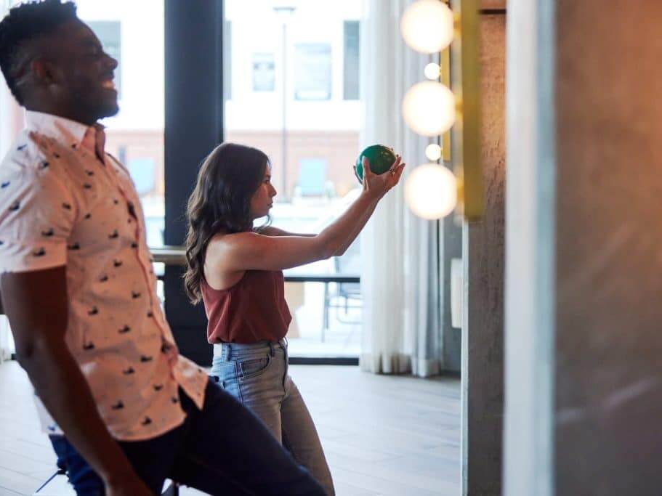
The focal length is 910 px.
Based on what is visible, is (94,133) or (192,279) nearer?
(94,133)

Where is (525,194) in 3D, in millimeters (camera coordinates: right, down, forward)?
(223, -62, 1041)

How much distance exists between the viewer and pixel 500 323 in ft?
8.17

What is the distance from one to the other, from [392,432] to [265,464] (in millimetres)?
2737

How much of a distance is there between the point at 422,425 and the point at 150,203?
2.59m

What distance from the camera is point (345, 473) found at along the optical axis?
3.54m

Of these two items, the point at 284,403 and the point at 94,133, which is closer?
the point at 94,133

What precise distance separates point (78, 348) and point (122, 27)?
5.00m

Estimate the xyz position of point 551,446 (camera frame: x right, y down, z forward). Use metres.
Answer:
(0.24, 0.21, 0.98)

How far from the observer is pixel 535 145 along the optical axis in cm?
100

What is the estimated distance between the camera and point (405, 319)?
566 centimetres

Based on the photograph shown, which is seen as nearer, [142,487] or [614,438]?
[614,438]

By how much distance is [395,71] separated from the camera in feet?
18.2

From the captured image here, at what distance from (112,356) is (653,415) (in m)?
0.77

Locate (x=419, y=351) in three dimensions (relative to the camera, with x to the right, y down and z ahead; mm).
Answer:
(541, 635, 5543)

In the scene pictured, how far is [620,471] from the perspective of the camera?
983 mm

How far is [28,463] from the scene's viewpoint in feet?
12.0

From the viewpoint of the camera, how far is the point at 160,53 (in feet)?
19.5

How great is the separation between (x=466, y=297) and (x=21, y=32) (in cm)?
150

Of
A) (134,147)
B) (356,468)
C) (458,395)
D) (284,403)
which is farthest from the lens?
(134,147)

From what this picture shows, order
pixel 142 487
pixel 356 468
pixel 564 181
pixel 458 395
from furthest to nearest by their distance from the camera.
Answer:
pixel 458 395, pixel 356 468, pixel 142 487, pixel 564 181

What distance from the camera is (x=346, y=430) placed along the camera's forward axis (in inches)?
166

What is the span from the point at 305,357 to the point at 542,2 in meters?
5.02
